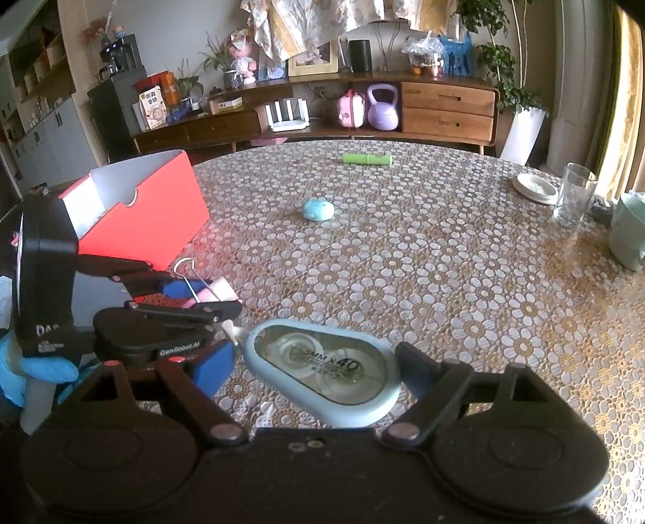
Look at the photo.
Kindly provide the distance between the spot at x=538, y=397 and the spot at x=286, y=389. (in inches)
roughly 3.6 in

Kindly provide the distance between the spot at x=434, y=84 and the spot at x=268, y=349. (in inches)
roughly 61.7 in

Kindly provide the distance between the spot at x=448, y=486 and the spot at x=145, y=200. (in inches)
roughly 13.8 in

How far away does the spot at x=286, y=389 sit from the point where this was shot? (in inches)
roughly 4.5 in

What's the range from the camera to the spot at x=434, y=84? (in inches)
roughly 46.9 in

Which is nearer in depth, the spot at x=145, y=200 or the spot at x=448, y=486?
the spot at x=448, y=486

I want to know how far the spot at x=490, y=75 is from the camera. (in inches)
roughly 47.9 in

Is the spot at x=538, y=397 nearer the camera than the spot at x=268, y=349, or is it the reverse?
the spot at x=538, y=397

